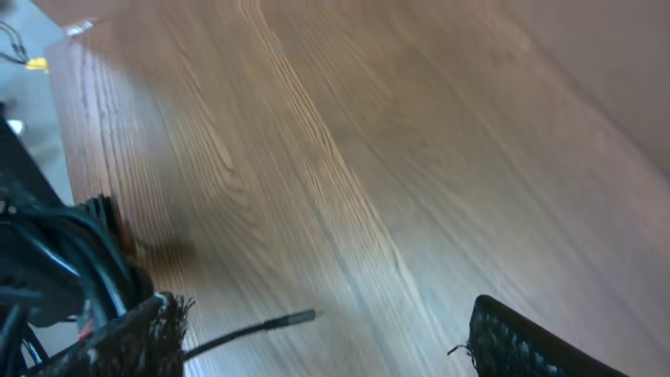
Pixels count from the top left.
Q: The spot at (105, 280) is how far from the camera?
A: 134 millimetres.
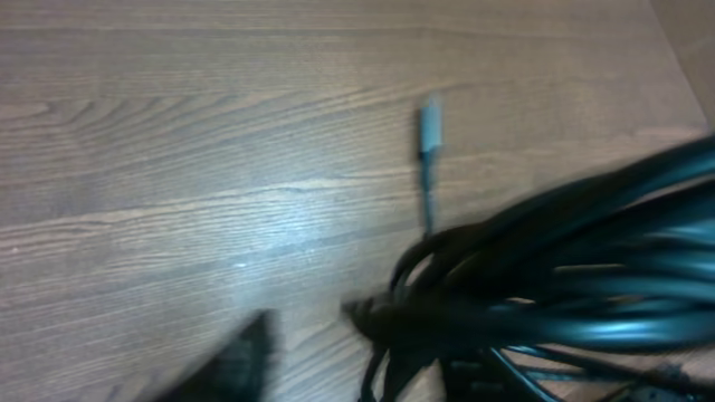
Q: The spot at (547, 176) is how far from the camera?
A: 572 millimetres.
